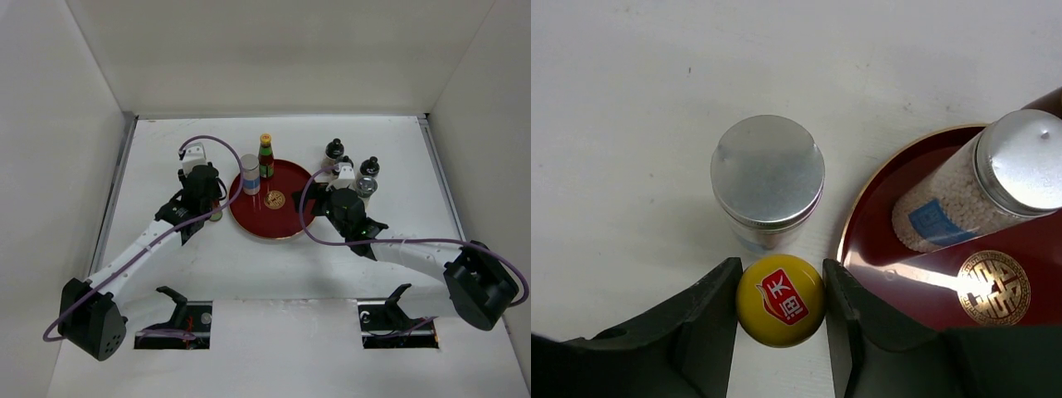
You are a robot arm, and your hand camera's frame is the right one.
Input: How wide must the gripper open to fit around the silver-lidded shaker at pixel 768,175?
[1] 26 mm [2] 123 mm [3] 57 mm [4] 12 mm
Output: [3] 57 mm
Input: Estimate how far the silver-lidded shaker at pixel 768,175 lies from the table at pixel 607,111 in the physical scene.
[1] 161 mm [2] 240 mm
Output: [2] 240 mm
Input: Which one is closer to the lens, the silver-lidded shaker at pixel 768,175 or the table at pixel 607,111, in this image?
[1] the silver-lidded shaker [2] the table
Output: [1] the silver-lidded shaker
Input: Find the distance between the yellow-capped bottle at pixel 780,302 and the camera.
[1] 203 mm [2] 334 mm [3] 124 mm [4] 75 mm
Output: [3] 124 mm
